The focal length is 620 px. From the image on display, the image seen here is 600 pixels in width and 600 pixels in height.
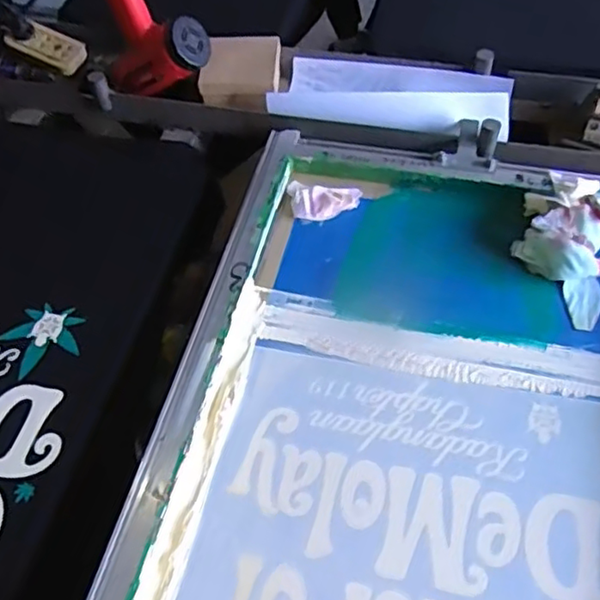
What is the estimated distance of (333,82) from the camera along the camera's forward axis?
0.983 metres

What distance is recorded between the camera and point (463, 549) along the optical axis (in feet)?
1.825

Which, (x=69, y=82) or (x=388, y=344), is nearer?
(x=388, y=344)

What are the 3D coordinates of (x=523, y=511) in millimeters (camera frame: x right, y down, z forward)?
(208, 198, 574)

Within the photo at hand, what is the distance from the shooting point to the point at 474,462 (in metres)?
0.603

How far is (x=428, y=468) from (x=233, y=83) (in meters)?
0.647

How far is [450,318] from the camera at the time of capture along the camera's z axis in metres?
0.705

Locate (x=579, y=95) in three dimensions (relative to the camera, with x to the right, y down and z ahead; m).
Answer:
(0.408, -0.298, 0.909)

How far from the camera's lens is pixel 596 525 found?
0.560m

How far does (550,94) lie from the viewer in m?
0.925

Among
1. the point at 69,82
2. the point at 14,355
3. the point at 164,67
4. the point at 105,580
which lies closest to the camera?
the point at 105,580

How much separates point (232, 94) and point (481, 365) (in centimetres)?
55.1

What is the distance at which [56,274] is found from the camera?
1133 mm

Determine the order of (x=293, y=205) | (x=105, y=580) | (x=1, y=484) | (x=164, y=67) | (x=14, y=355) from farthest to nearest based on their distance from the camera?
(x=164, y=67)
(x=293, y=205)
(x=14, y=355)
(x=1, y=484)
(x=105, y=580)

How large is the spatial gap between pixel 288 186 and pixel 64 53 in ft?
1.544

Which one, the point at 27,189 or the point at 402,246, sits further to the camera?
the point at 27,189

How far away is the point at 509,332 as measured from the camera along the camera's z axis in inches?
27.08

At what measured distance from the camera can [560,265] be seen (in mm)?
712

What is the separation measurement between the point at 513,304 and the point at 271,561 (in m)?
0.385

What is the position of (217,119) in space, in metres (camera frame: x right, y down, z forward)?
(-0.125, -0.274, 0.959)

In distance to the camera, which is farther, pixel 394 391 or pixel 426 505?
pixel 394 391

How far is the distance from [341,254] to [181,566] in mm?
400

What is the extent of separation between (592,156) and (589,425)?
1.287ft
